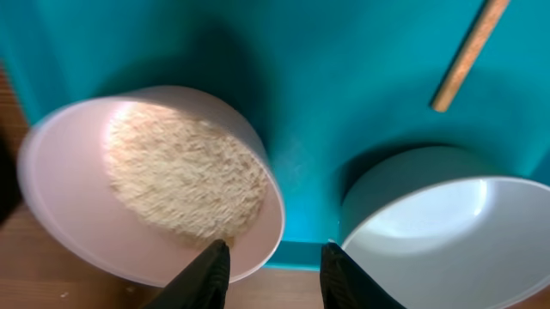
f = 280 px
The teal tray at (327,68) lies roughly 9.3 centimetres from the fingertips.
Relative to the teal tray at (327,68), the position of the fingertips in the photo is lower.
